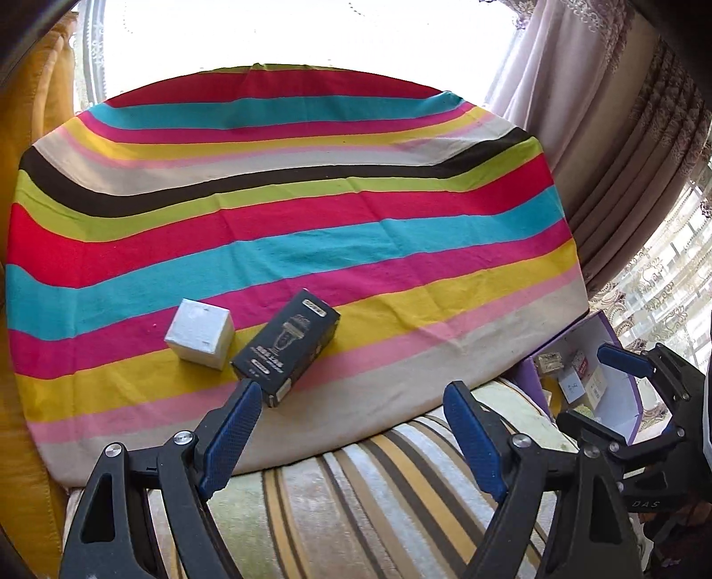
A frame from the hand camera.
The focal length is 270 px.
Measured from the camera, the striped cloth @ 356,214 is 13.5 in away.
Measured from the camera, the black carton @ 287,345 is 7.4 in away.
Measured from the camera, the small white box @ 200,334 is 7.2 in away.
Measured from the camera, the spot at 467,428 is 3.4 in away.
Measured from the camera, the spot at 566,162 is 20.8 in away.
